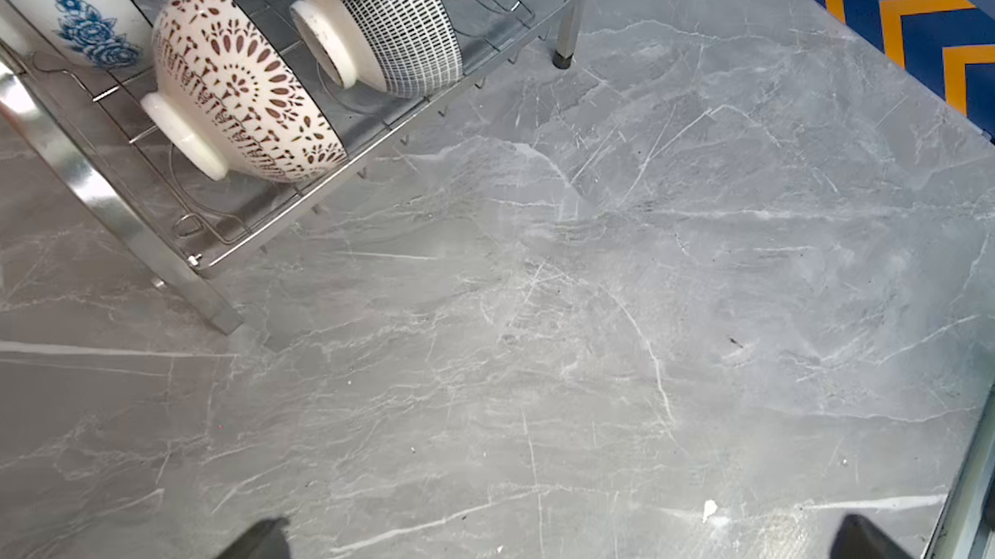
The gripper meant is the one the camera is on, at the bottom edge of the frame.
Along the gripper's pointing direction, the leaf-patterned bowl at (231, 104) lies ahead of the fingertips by 19.4 cm.
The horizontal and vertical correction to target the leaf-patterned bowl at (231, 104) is 15.5 cm left and 2.1 cm up.
